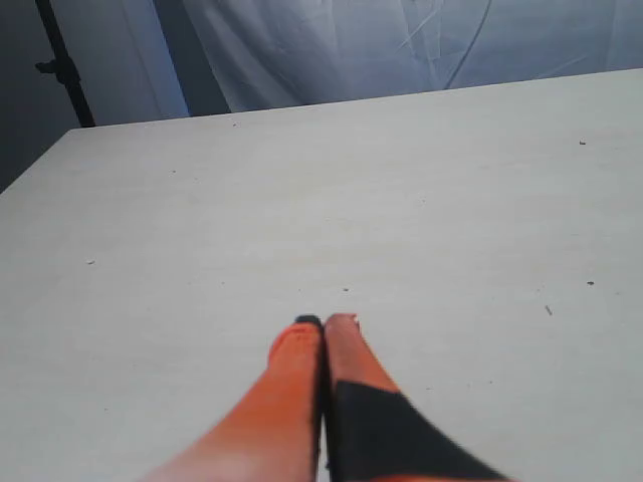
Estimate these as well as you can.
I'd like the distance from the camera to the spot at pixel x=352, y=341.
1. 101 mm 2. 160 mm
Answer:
1. 101 mm
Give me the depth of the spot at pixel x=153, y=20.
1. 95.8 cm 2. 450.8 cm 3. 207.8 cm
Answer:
1. 95.8 cm
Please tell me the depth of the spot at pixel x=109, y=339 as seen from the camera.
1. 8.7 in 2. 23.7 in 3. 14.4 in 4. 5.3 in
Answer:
3. 14.4 in
